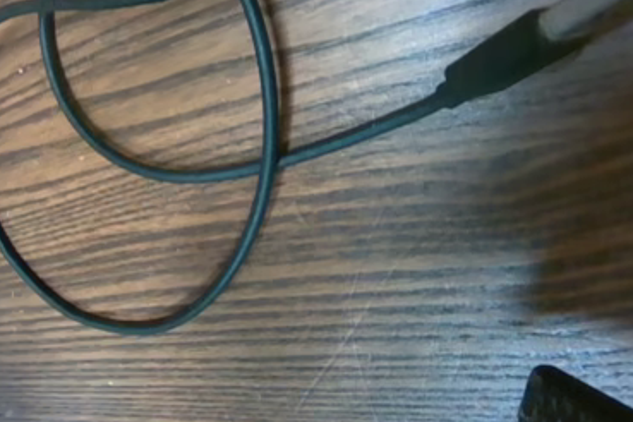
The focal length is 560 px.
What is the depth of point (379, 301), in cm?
12.7
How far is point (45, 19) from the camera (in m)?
0.148
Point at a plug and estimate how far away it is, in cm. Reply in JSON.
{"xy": [554, 30], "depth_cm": 9.5}
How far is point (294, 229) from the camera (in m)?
0.132
